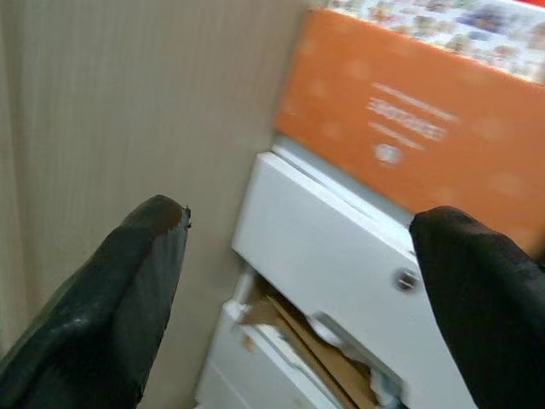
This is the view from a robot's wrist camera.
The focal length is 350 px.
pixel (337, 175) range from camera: 38.4 cm
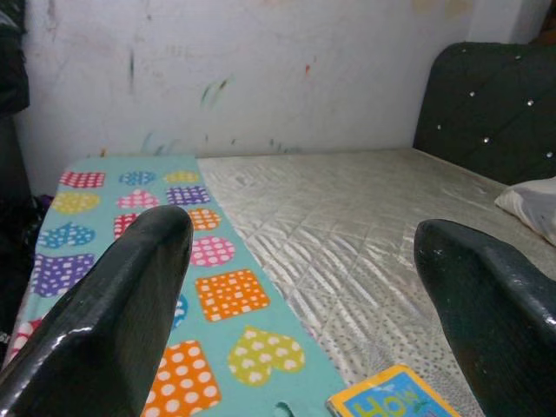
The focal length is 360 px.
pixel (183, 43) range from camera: 127.6 cm
